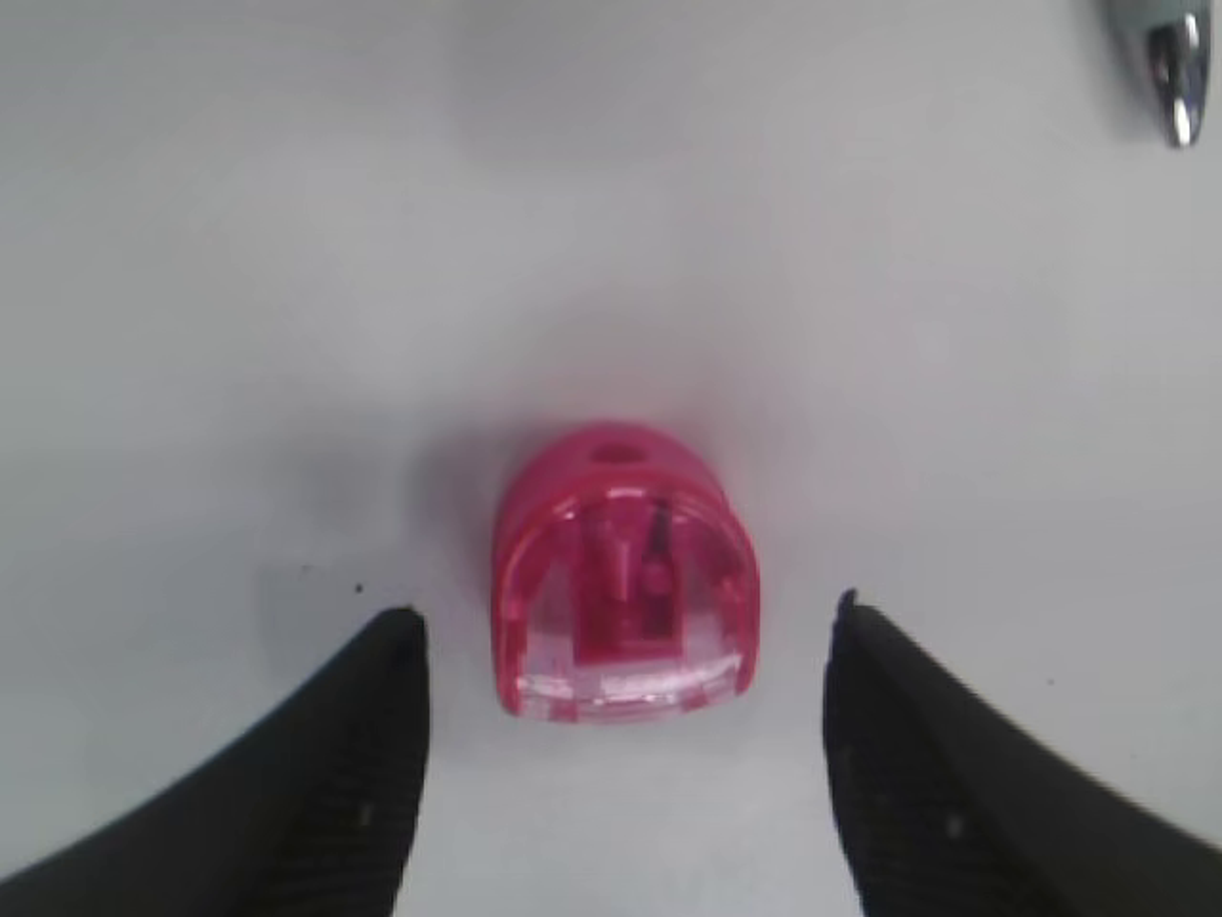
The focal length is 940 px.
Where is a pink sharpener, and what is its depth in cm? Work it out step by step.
Pixel: (623, 574)
Edges: (625, 423), (625, 717)
Size in the image = 717 - 423 = 294 px
Physical size: about 4.0 cm
Distance = focal length * physical size / size in the image = 940 * 4.0 / 294 = 12.8 cm
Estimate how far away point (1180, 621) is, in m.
0.154
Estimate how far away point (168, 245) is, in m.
0.116
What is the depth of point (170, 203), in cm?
11.5
